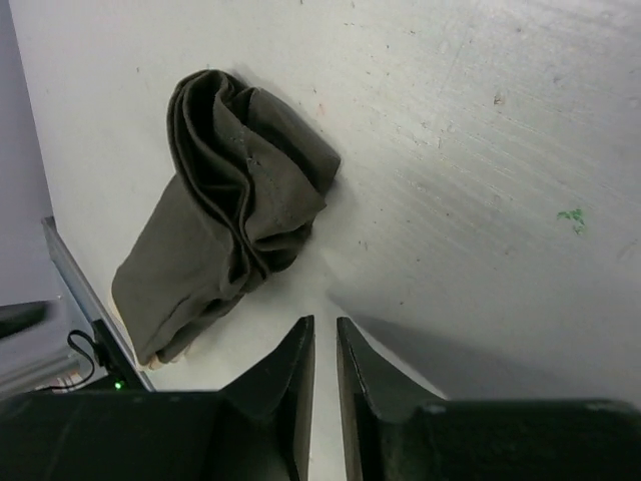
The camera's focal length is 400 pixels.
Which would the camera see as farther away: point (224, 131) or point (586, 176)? point (224, 131)
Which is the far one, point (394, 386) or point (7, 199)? point (7, 199)
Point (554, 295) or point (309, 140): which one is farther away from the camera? point (309, 140)
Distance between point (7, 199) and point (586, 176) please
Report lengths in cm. 66.3
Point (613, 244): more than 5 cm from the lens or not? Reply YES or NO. YES
